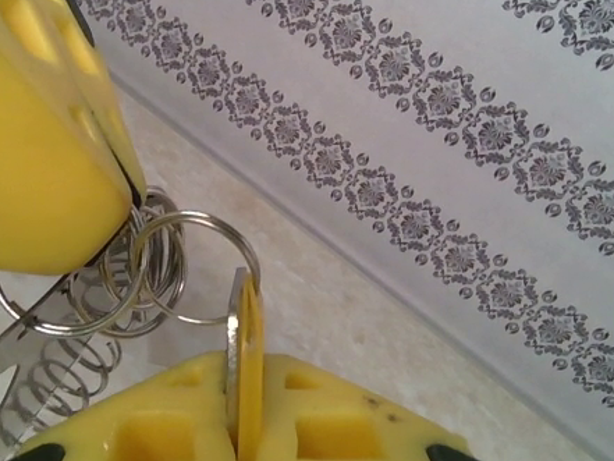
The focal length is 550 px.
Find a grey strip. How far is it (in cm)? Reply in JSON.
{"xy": [599, 206], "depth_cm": 51.2}
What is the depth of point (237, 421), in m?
0.069
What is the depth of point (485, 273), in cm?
58.6
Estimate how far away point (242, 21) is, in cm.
61.8
